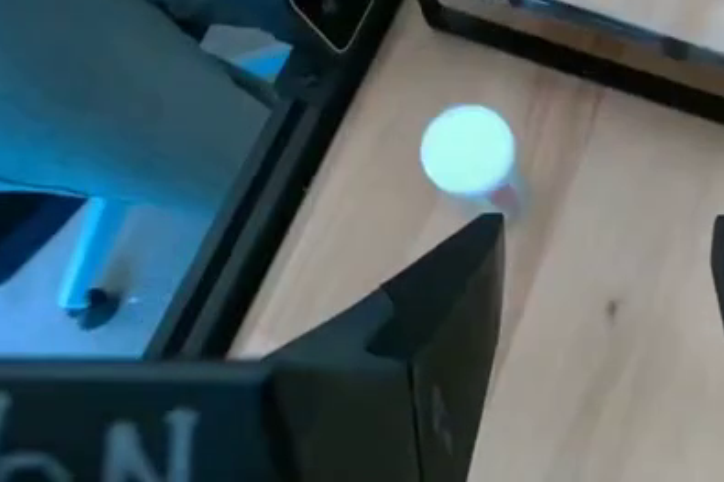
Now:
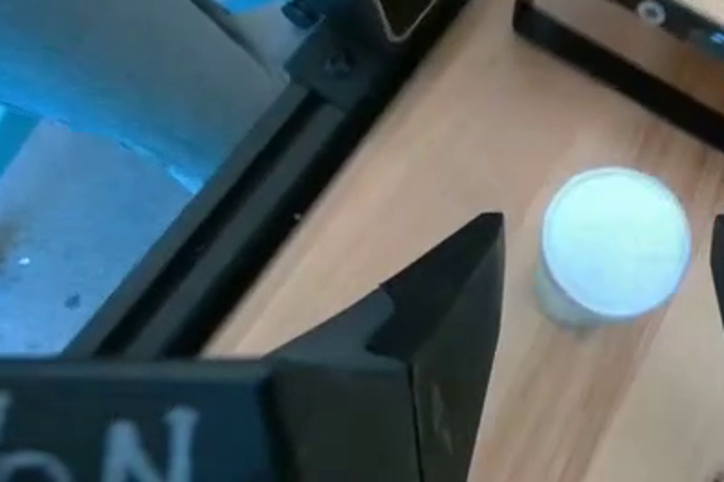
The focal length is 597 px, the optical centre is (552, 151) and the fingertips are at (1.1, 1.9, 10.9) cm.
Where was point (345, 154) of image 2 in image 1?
[328, 140]
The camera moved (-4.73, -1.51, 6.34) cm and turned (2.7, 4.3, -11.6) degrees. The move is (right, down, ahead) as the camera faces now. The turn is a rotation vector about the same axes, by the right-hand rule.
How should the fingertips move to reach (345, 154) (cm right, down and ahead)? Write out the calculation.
Same point in image 1: (328, 140)
Lens distortion: small
Corrected for the turn = (328, 140) rotated by (-2.7, -4.3, 11.6) degrees = (280, 117)
Parallax in x = 280 - 345 = -65 px
Pixels from centre = 280 - 552 = -272 px
Depth = (focal length * move right - pixels from centre * move ahead) / parallax = (597 * (-4.73) - (-272) * 6.34) / (-65) = (-2823.81 - (-1724.48)) / (-65) = -1099.33 / (-65) = 16.9 cm
Right of the camera = (x - centre x) * depth / focal length = (345 - 552) * 16.9 / 597 = -5.9 cm
Down from the camera = (y - centre y) * depth / focal length = (154 - 151) * 16.9 / 597 = 0.1 cm
Offset = (right, down, depth) - fingertips = (-5.9, 0.1, 16.9) - (1.1, 1.9, 10.9) = (-7.0, -1.8, 6.0) cm
Would the fingertips close on that exact spot? no
